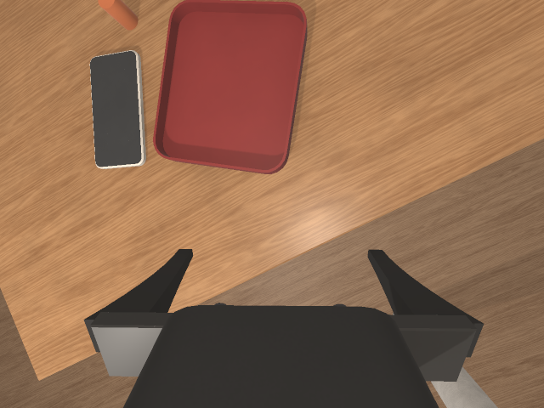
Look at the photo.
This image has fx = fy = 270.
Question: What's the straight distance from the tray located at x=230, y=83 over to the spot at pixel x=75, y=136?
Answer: ~0.233m

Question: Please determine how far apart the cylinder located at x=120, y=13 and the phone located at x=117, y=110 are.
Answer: ~0.114m

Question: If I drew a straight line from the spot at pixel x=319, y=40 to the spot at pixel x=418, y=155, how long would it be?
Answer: ~0.175m

